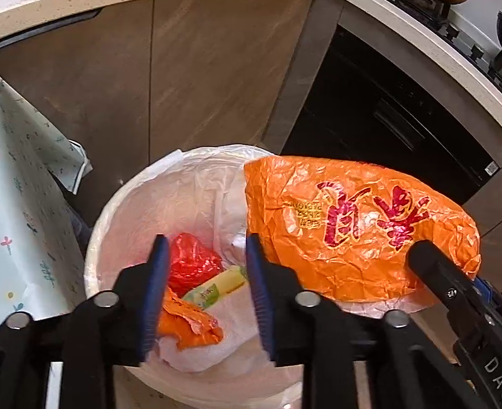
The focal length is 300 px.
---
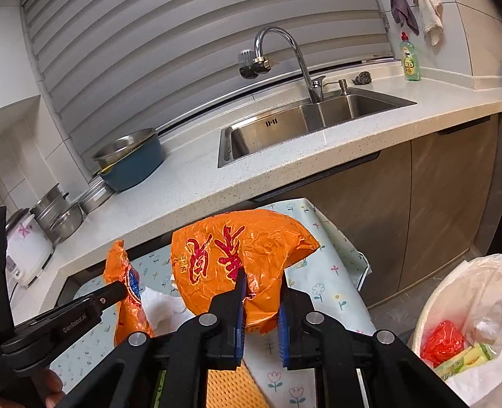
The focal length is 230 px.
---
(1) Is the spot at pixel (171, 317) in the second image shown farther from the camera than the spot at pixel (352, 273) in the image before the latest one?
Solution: yes
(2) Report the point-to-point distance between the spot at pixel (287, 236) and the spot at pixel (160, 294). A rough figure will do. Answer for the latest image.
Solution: 32 centimetres
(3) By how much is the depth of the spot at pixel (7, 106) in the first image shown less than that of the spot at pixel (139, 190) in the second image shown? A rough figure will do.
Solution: 39 centimetres
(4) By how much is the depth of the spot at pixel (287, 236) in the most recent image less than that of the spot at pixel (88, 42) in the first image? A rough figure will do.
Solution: 27 centimetres
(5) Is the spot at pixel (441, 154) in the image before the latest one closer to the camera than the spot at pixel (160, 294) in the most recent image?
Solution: no
